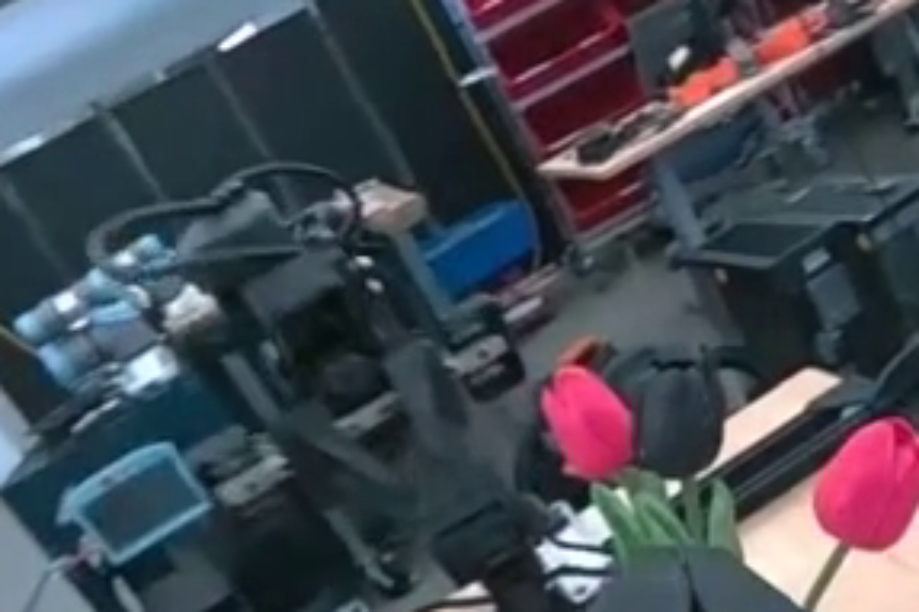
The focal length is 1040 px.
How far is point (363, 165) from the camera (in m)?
4.631
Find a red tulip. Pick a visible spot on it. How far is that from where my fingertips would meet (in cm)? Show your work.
Where the fingertips would meet: at (692, 580), depth ≈ 10.9 cm
Red tulip: at (590, 418), depth ≈ 42.2 cm
Ahead = object depth - fingertip depth = 42.2 - 10.9 = 31.3 cm
Right of the fingertips ≈ -1.1 cm
Down from the fingertips ≈ -1.3 cm
Distance = √(ahead² + right² + down²) = √(31.3² + (-1.1)² + (-1.3)²) = 31.3 cm
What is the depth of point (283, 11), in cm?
454.6
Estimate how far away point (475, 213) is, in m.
4.685
